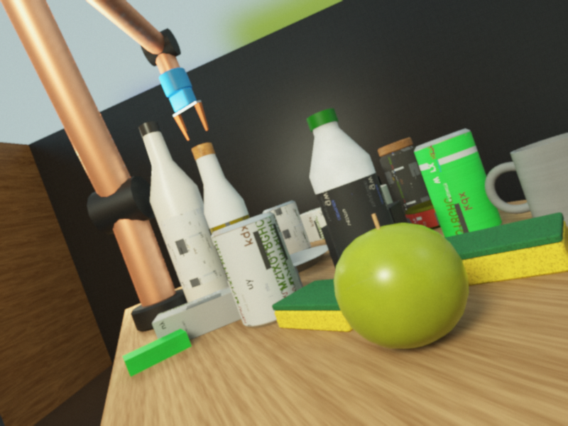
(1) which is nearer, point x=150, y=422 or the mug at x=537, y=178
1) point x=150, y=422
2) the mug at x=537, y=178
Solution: 1) point x=150, y=422
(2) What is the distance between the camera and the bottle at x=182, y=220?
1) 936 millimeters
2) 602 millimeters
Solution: 2) 602 millimeters
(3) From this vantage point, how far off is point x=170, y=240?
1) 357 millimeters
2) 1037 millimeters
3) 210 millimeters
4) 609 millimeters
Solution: 4) 609 millimeters
